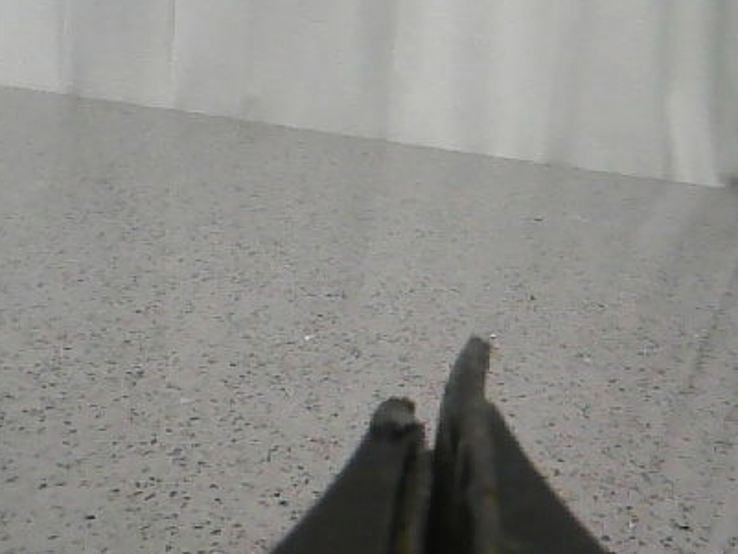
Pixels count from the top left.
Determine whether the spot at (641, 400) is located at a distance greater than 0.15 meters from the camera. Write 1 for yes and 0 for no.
1
